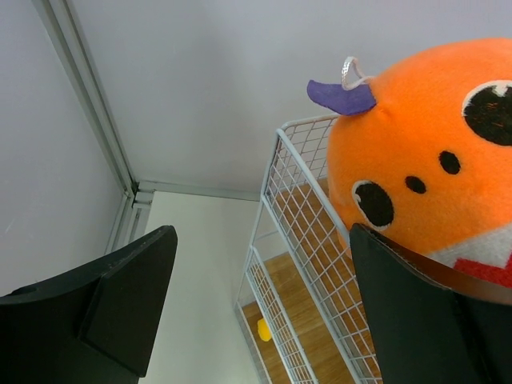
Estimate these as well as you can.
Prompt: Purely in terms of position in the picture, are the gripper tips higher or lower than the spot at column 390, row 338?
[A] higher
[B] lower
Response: [A] higher

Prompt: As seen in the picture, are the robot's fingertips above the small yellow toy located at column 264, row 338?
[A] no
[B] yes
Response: [B] yes

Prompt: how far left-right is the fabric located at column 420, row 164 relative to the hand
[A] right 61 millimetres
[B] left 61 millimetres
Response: [A] right 61 millimetres

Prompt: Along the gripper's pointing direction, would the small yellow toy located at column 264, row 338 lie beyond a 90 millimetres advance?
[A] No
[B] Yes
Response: [A] No

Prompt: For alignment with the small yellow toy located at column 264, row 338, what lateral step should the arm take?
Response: right 5 millimetres

